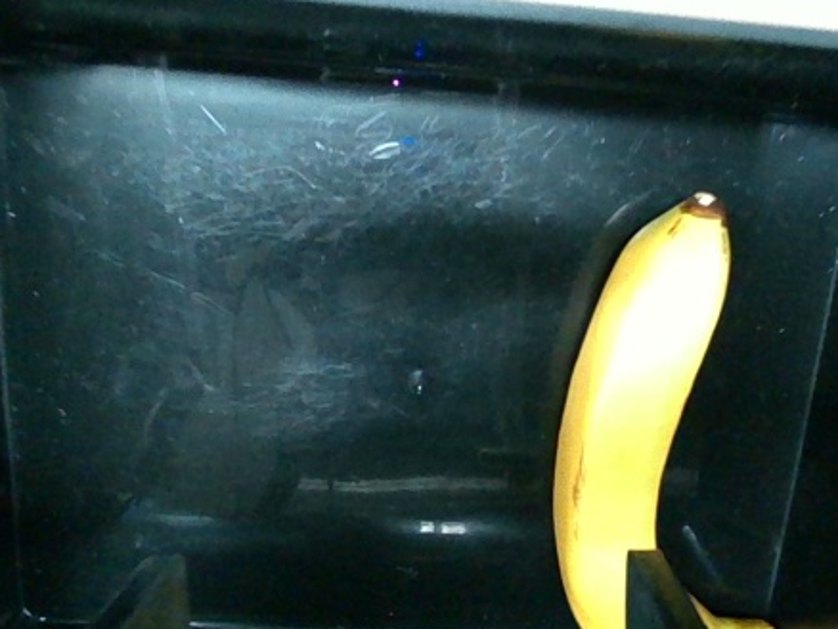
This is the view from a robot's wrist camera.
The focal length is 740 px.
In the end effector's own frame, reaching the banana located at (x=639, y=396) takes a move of 2.7 in right, 0.8 in up and 3.1 in forward.
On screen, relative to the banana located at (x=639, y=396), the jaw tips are lower.
